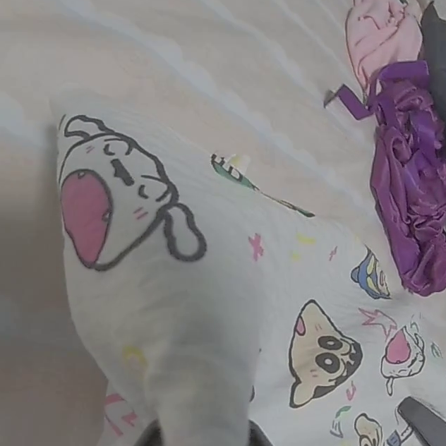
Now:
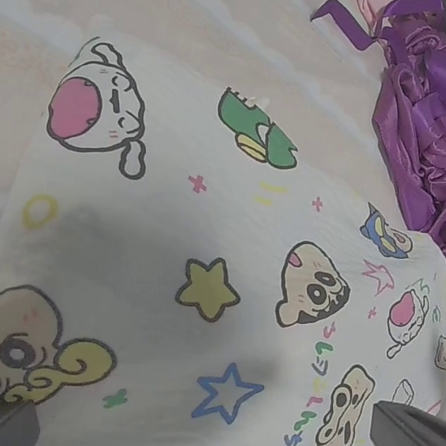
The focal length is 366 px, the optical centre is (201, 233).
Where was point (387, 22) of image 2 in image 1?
[379, 86]
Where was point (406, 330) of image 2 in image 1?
[403, 367]
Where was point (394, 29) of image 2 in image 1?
[385, 92]
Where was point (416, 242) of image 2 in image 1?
[411, 296]
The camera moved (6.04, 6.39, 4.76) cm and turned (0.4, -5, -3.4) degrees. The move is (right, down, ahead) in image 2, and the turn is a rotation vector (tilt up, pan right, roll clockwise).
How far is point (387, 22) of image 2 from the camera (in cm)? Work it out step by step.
Match in image 1: (379, 86)
Lens distortion: too large to triangulate
Depth ≈ 33.6 cm
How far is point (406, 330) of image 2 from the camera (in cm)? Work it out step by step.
Match in image 1: (403, 367)
Lens distortion: too large to triangulate
Depth ≈ 20.1 cm
